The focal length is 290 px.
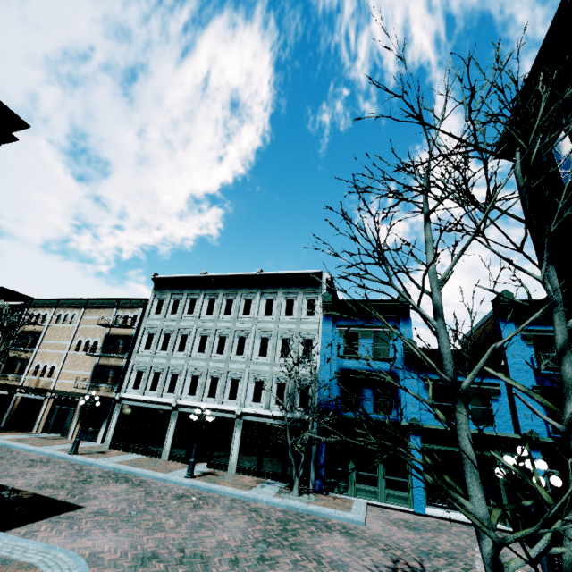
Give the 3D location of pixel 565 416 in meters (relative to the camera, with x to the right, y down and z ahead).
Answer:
(3.78, 1.76, 3.87)

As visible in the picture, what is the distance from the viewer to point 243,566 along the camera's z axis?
7965 mm

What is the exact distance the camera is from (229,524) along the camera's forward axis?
1059 centimetres

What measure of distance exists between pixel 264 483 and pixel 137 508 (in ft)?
23.4

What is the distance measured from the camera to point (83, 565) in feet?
23.3

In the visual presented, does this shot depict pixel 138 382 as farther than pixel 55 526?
Yes

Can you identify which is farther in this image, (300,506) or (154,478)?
(154,478)

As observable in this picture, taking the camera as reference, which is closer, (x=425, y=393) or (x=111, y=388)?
(x=425, y=393)

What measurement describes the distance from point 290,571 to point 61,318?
3093 centimetres

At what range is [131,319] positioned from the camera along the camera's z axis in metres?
24.9

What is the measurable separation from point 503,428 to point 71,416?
3059cm

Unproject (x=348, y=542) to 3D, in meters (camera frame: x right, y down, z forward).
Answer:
(2.20, 9.11, 10.14)

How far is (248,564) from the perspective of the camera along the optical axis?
8070 millimetres

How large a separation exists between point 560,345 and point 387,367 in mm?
13817

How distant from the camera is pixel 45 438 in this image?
72.0ft

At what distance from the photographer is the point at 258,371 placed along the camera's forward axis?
773 inches

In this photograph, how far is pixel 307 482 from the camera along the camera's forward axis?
1638 centimetres

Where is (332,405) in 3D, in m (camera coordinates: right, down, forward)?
(2.78, 7.20, 17.25)

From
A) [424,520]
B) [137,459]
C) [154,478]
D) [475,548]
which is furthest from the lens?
[137,459]

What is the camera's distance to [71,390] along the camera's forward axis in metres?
24.7

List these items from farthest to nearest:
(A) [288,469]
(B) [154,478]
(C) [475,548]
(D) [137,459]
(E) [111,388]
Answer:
(E) [111,388], (D) [137,459], (A) [288,469], (B) [154,478], (C) [475,548]

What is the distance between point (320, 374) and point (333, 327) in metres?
3.22

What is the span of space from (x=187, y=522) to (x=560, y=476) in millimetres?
16626
